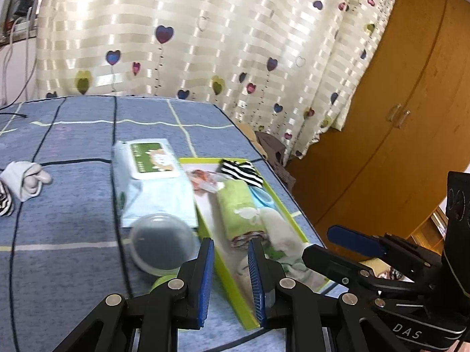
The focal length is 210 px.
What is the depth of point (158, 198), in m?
0.235
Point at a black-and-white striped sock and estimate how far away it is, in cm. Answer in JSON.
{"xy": [244, 171], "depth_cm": 35.9}
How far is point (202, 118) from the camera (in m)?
0.566
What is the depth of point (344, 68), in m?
0.718
